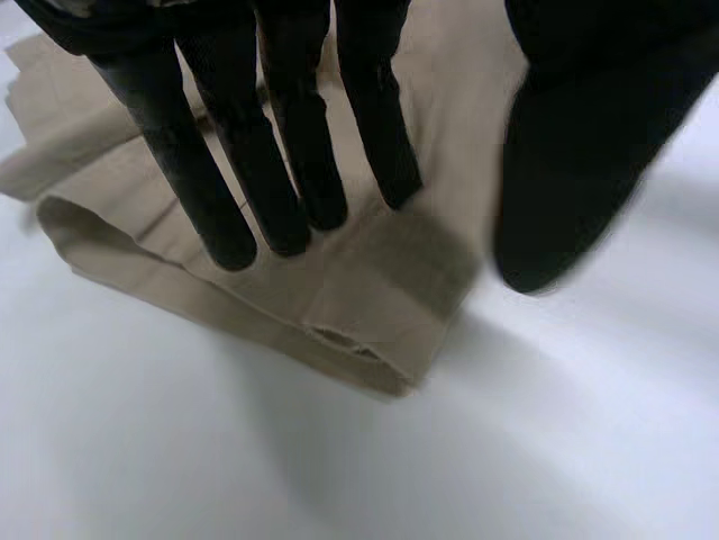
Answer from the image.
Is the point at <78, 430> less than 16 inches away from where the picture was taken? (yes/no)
yes
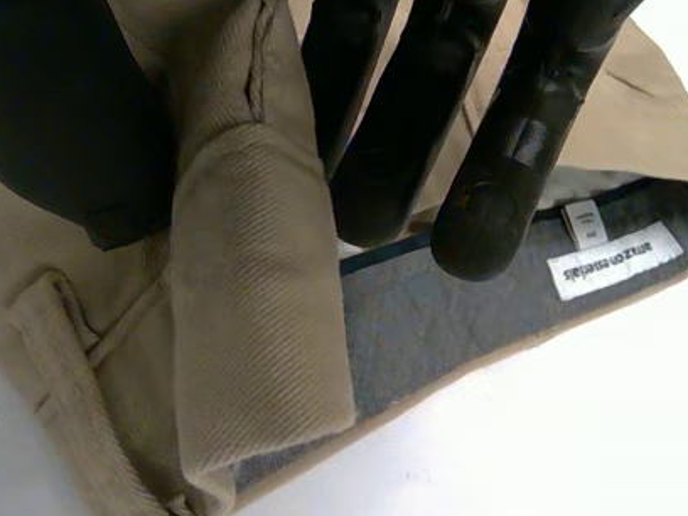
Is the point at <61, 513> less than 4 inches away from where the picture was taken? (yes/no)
no
